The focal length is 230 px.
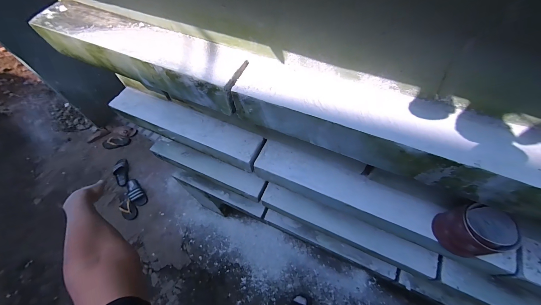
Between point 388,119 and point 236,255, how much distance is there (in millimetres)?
1398

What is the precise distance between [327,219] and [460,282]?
0.41 metres

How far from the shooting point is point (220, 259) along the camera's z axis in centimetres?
146.8

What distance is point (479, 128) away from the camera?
308 millimetres

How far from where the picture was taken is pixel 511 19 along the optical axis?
0.22 metres

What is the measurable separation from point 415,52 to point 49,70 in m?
2.28

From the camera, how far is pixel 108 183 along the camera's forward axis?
1834mm

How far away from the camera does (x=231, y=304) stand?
133.6cm

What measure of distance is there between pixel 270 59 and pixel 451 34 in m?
0.25

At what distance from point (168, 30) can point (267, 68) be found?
23.5 centimetres

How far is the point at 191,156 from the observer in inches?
37.54

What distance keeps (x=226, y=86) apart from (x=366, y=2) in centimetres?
22.9

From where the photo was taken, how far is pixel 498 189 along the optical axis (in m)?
0.29

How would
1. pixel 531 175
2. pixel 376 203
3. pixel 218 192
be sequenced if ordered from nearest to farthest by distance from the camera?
1. pixel 531 175
2. pixel 376 203
3. pixel 218 192

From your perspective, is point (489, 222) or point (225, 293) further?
point (225, 293)

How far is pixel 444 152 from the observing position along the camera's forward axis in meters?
0.29

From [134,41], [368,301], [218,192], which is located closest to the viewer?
[134,41]

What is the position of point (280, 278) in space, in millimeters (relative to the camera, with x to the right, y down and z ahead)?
(61, 766, 1381)

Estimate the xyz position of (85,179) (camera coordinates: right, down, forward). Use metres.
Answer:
(-1.467, 0.213, 1.801)

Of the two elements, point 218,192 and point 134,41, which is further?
point 218,192

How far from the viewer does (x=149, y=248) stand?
1.57m

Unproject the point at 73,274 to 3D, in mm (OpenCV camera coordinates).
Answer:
(-264, 164, 306)

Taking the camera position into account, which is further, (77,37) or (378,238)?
(378,238)
